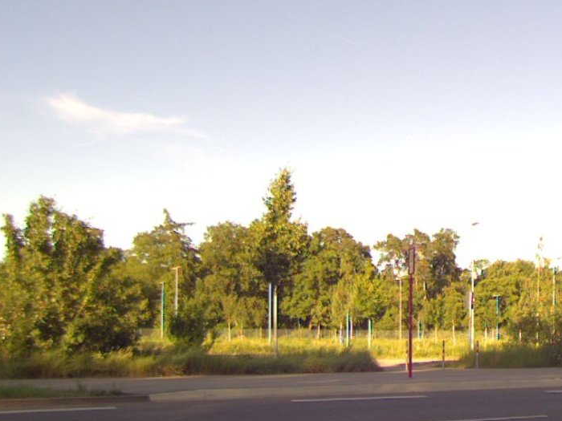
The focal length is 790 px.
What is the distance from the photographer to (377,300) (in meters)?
47.5

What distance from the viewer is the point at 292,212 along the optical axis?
25.4m

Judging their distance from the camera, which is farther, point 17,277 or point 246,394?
point 17,277

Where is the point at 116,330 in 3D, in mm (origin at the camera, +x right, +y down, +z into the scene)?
(-4492, 3252, 22929)

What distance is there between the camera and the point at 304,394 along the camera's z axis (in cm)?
1341

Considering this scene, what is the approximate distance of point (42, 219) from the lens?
2343 cm

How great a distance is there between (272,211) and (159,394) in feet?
42.8

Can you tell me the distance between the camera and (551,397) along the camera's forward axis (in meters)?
12.8

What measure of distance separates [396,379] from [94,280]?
31.7 ft

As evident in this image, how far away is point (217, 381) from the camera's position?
1473 cm

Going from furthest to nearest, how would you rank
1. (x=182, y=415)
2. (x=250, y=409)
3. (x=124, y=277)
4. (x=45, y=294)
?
(x=124, y=277), (x=45, y=294), (x=250, y=409), (x=182, y=415)

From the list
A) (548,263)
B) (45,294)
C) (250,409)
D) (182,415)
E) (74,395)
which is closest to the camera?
(182,415)

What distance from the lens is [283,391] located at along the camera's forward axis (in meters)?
13.7

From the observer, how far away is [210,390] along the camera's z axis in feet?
46.0

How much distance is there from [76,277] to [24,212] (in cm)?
238

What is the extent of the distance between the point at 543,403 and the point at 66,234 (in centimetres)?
1441

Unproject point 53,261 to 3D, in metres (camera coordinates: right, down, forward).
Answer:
(-6.09, 1.44, 23.17)

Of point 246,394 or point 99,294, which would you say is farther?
point 99,294

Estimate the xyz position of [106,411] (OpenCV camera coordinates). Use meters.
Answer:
(-2.36, 2.67, 11.22)

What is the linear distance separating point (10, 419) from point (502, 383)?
9.28m

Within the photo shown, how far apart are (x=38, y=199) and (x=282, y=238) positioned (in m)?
6.95

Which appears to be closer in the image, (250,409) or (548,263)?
(250,409)

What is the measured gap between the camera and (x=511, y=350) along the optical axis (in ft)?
90.6
